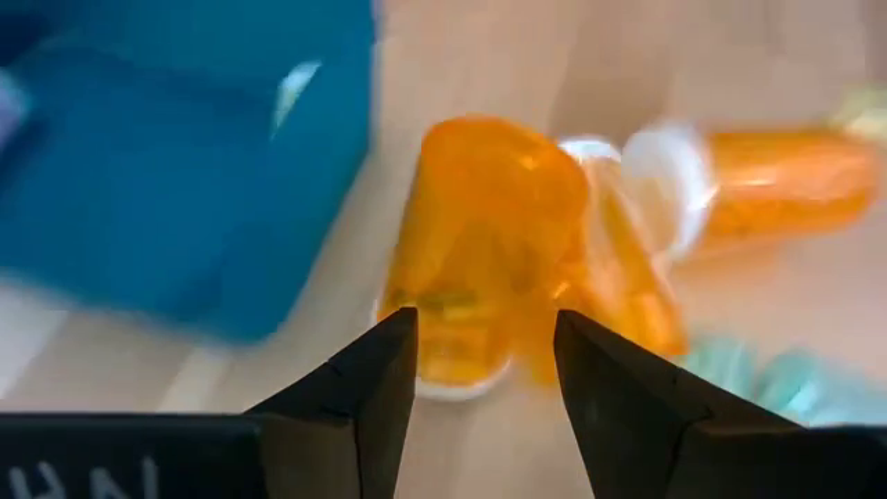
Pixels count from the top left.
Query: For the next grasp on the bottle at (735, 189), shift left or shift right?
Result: The bottle at (735, 189)? right.
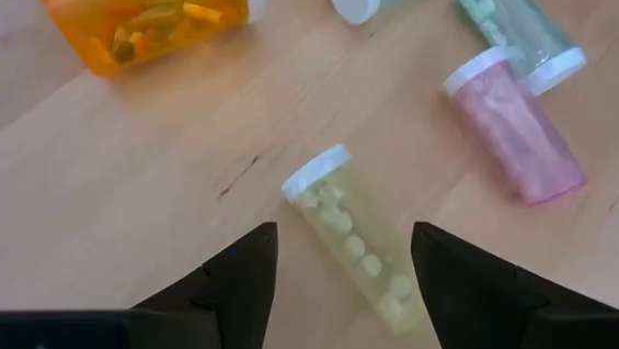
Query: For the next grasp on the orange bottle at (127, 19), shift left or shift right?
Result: The orange bottle at (127, 19)? left.
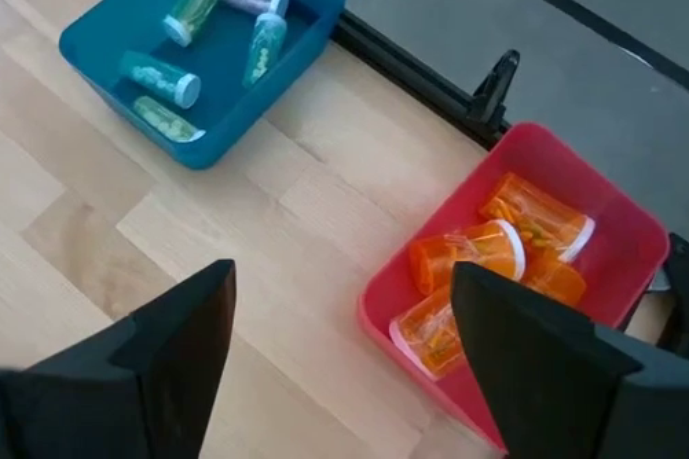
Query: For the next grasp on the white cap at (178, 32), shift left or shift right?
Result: The white cap at (178, 32)? left.
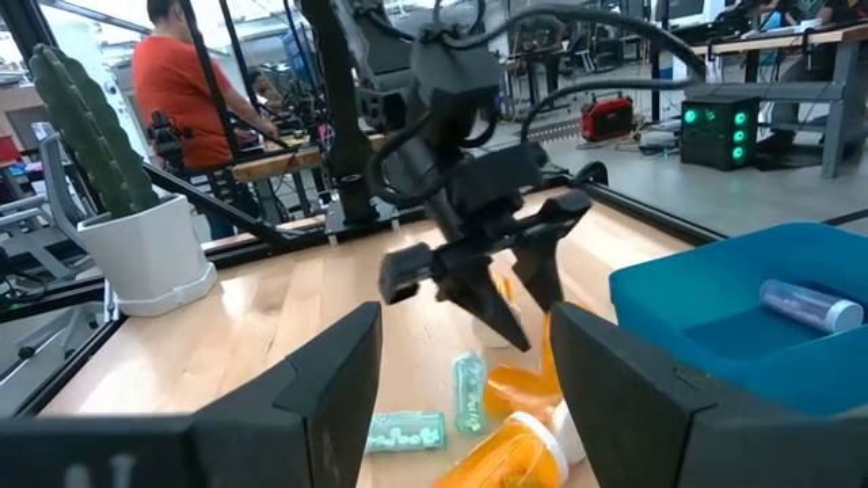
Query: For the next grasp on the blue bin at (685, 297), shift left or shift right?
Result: The blue bin at (685, 297)? right.
